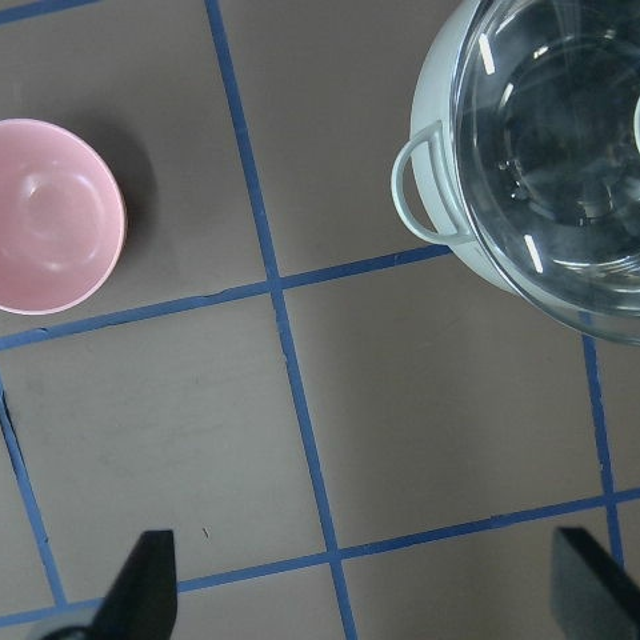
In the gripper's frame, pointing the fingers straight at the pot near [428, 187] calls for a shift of 0.065 meters right and 0.120 meters up.
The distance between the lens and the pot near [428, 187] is 0.407 meters.
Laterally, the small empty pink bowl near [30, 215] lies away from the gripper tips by 0.229 meters left.
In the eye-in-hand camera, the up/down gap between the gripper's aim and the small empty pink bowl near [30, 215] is 0.106 meters up.
